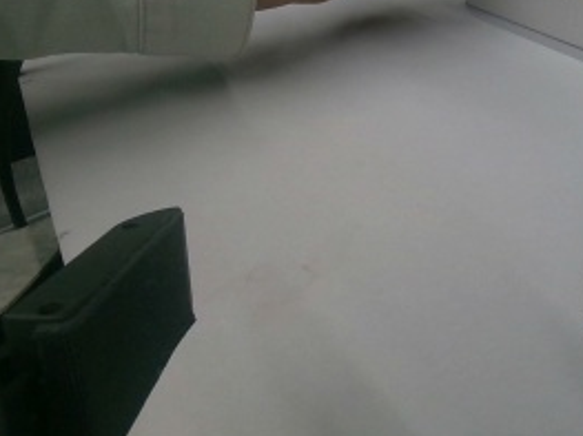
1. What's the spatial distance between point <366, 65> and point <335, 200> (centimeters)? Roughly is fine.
13 centimeters
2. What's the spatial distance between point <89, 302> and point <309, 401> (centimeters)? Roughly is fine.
11 centimeters
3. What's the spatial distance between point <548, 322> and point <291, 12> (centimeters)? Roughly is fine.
32 centimeters
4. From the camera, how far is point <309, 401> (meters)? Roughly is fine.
0.16 meters
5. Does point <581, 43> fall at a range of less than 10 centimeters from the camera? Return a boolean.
false
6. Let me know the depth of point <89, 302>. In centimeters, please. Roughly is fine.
7 centimeters
